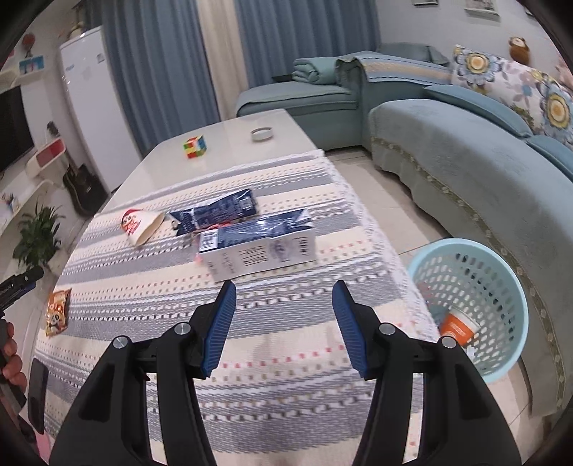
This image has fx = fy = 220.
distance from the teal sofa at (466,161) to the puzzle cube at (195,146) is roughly 880 mm
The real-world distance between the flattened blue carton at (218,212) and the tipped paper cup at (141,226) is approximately 179 mm.
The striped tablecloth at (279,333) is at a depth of 209 mm.
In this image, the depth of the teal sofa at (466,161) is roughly 505 mm.
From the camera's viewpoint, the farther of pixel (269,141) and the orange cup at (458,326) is pixel (269,141).
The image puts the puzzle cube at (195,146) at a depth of 633 mm.
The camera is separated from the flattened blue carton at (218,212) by 296 mm.
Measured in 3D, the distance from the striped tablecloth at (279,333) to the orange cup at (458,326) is 412 mm.
